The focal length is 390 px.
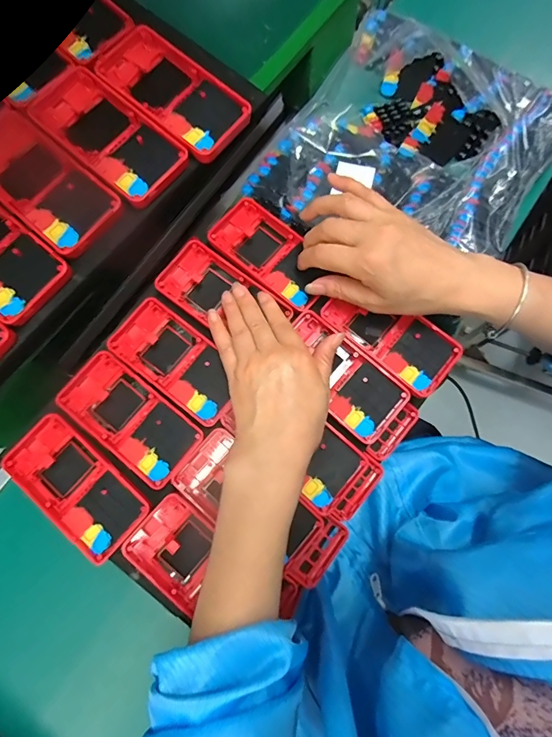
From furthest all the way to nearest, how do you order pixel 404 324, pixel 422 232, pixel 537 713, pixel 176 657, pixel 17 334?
pixel 404 324 → pixel 422 232 → pixel 17 334 → pixel 176 657 → pixel 537 713

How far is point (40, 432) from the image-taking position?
345mm

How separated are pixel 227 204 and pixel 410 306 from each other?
252mm

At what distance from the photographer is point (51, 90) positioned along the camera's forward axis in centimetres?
32.4

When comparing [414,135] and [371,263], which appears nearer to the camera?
[371,263]

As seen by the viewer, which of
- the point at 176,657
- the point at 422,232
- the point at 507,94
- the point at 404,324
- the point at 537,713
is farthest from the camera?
the point at 507,94

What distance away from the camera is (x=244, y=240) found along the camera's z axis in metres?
0.386

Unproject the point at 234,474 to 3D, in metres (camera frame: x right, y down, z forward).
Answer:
(-0.030, 0.075, 0.277)

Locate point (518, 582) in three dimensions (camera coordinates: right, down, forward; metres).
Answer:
(0.142, 0.126, 0.230)

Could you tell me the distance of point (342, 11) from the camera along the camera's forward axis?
0.432 m

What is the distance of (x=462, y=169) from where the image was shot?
1.430 feet

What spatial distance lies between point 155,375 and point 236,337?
8.3cm

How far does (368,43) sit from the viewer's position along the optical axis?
497 mm

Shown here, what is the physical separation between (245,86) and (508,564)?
41.6cm

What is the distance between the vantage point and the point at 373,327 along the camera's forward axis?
371 mm

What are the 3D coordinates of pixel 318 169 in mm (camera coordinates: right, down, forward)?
(46, -218, 429)

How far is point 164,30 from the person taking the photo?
0.353m

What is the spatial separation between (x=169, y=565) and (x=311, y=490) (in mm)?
133

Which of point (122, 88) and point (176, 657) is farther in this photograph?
point (122, 88)

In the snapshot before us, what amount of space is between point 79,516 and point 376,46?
62.9cm

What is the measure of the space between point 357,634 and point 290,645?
0.129m

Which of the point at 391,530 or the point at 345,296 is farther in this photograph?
the point at 391,530

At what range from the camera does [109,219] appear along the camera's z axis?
0.998ft
